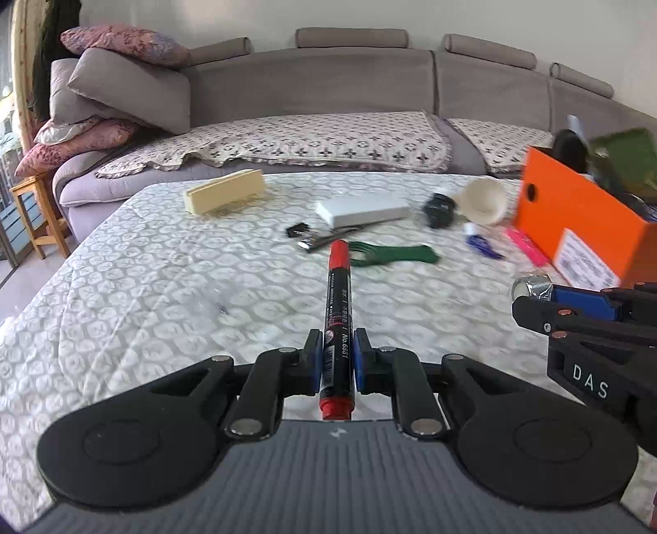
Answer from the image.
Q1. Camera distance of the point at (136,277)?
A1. Around 255 millimeters.

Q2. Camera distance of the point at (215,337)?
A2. Around 200 millimeters.

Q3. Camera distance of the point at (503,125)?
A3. Around 1122 millimeters.

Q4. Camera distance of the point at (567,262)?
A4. Around 234 millimeters.

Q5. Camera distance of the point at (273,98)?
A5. Around 1257 millimeters.

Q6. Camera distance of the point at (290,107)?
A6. Around 1284 millimeters.

